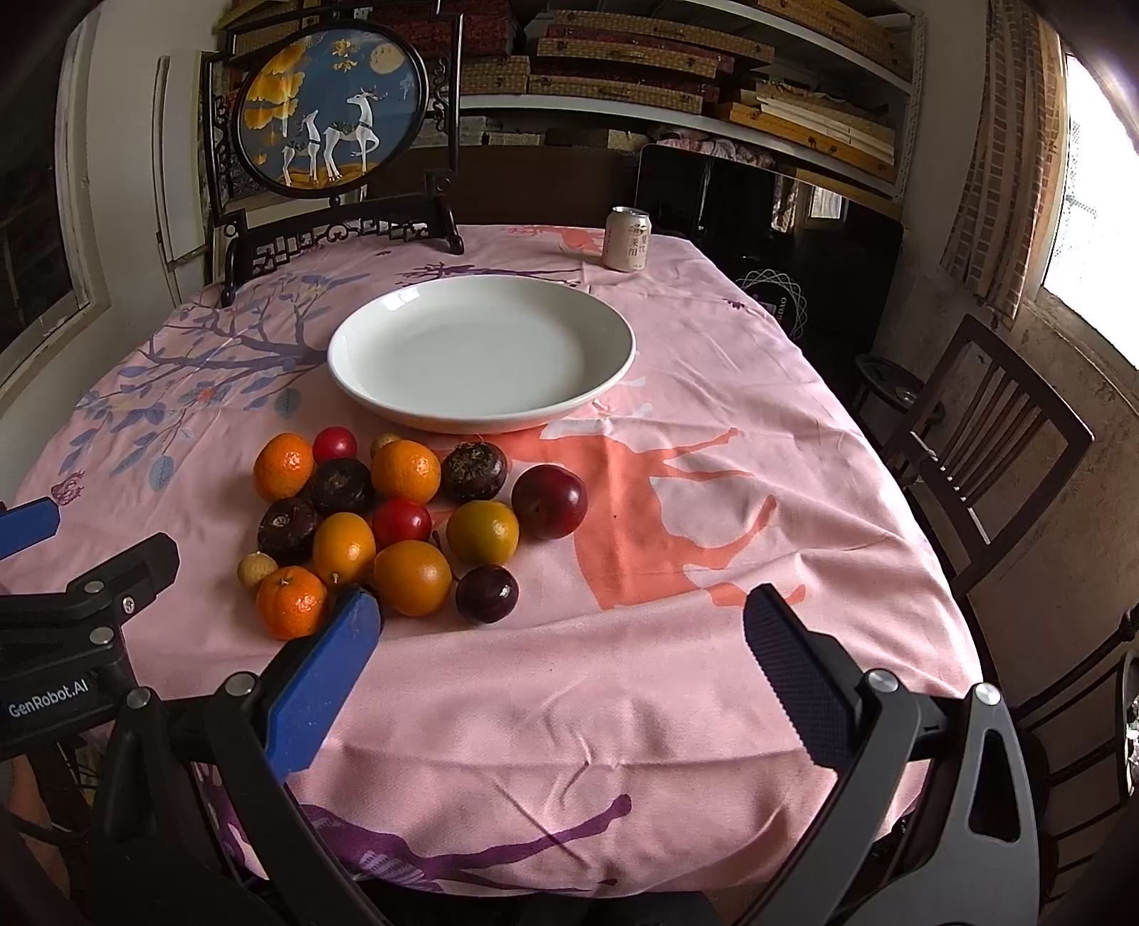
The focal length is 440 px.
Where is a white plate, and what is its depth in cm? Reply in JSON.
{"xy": [460, 355], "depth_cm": 36.3}
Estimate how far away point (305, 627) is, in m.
0.165
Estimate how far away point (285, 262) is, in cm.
54.6
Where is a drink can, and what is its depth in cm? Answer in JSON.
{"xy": [626, 226], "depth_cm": 54.0}
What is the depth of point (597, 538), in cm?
24.4
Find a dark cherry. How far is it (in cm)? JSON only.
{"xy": [488, 590], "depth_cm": 19.1}
